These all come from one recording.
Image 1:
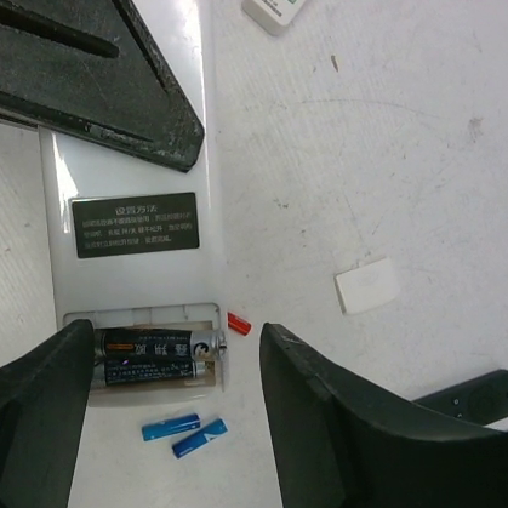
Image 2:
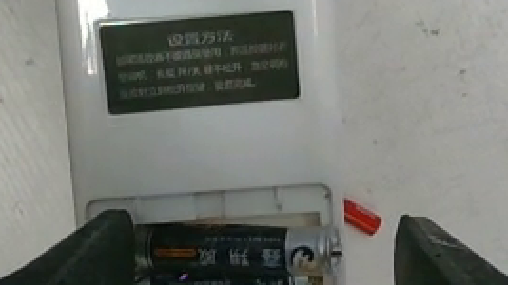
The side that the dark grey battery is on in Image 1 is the left.
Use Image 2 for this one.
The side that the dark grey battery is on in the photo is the left.
